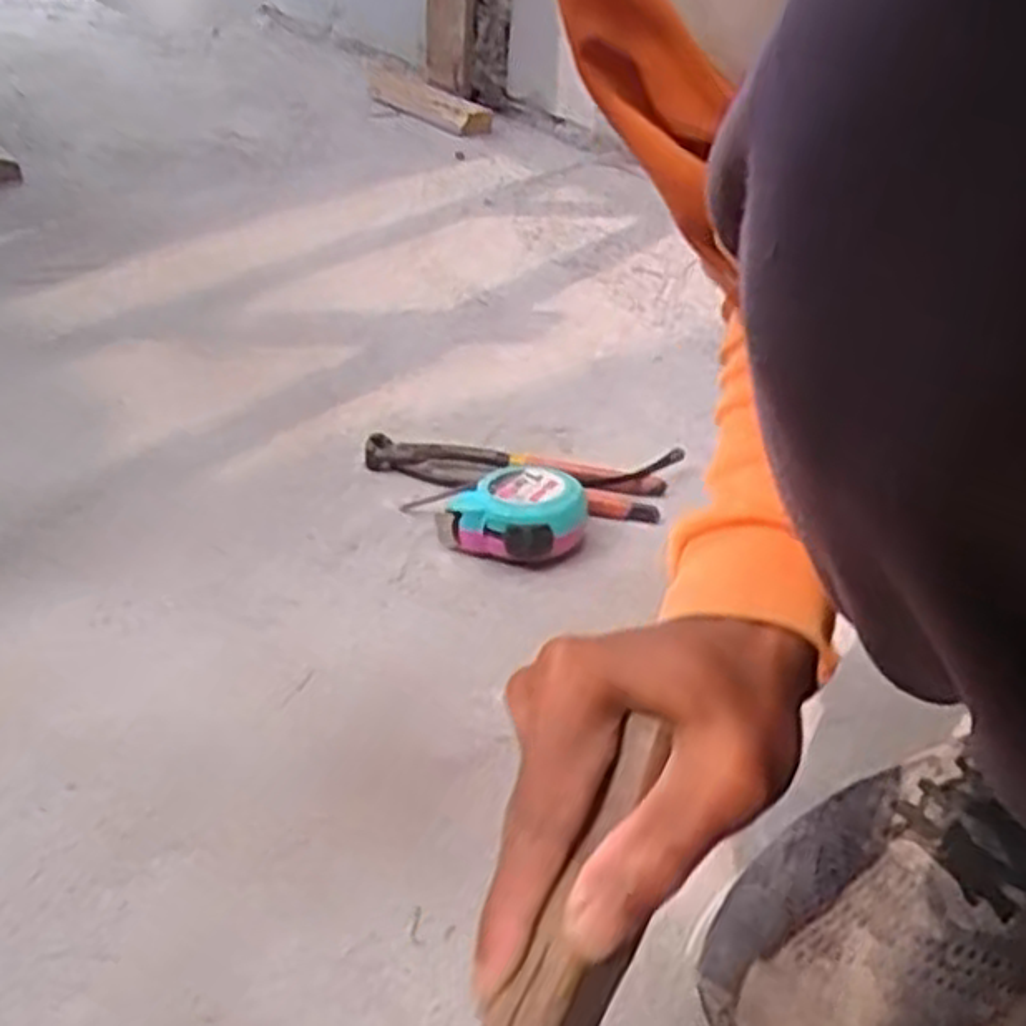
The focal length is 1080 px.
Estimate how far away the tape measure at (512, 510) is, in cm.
69.5
